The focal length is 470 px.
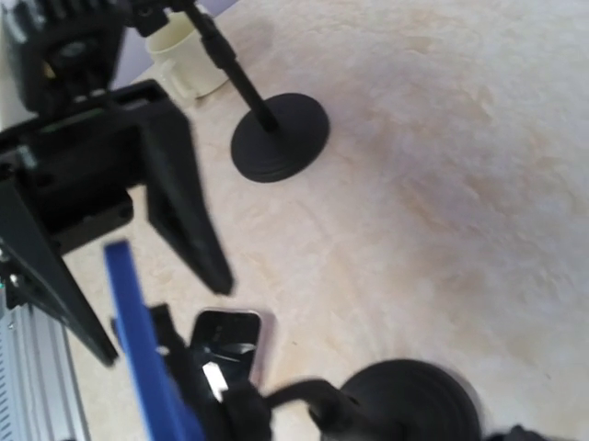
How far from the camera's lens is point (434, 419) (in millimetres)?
297

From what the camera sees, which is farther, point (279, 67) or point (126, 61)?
point (126, 61)

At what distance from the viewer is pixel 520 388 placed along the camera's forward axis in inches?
11.49

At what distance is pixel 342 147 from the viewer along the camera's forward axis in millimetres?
463

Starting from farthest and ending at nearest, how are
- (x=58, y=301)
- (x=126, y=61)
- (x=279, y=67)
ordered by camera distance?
(x=126, y=61) → (x=279, y=67) → (x=58, y=301)

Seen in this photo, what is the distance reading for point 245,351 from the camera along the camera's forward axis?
38.3 centimetres

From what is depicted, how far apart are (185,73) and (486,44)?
1.165ft

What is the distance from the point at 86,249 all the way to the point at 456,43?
49.3cm

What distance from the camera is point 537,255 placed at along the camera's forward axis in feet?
1.087

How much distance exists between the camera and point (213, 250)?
0.187 meters

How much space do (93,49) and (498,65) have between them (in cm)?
41.2

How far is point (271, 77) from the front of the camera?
56.6 centimetres

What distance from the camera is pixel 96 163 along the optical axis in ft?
0.615

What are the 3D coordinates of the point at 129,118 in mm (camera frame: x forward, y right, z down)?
(190, -68, -44)

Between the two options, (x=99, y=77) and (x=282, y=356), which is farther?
(x=282, y=356)

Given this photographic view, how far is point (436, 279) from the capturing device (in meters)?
0.356

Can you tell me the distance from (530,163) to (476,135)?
58 millimetres

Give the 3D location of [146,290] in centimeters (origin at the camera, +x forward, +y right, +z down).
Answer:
(47.5, -14.9, 7.3)

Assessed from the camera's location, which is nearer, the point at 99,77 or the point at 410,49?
the point at 99,77

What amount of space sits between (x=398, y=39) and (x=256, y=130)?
0.639ft

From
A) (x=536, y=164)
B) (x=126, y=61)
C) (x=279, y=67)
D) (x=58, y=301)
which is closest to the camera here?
(x=58, y=301)

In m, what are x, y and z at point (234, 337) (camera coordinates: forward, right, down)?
(0.393, -0.048, 0.100)

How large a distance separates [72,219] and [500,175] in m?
0.329
